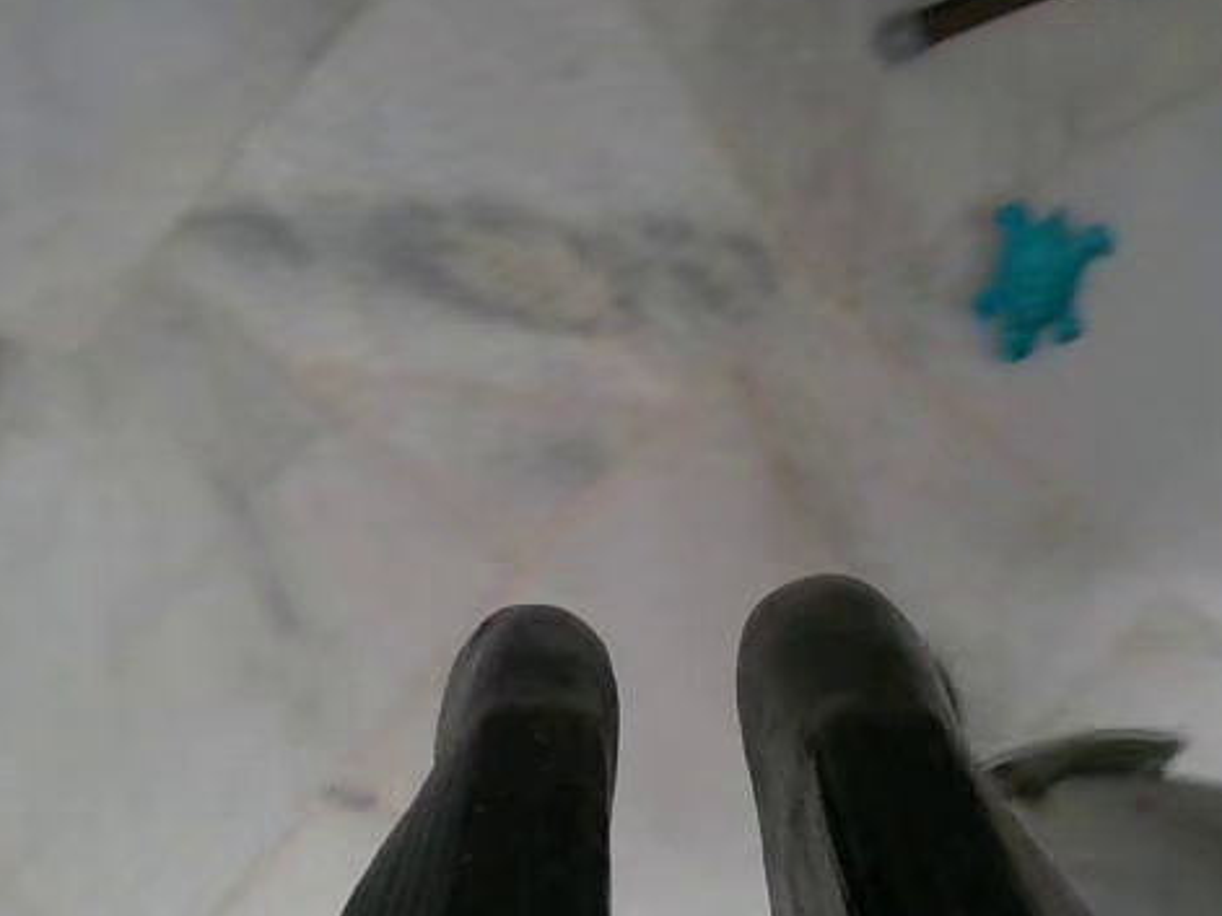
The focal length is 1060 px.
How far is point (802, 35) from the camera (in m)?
0.659
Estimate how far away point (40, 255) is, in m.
0.751
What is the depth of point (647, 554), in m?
0.661
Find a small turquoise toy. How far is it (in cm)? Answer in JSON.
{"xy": [1031, 294], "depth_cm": 62.9}
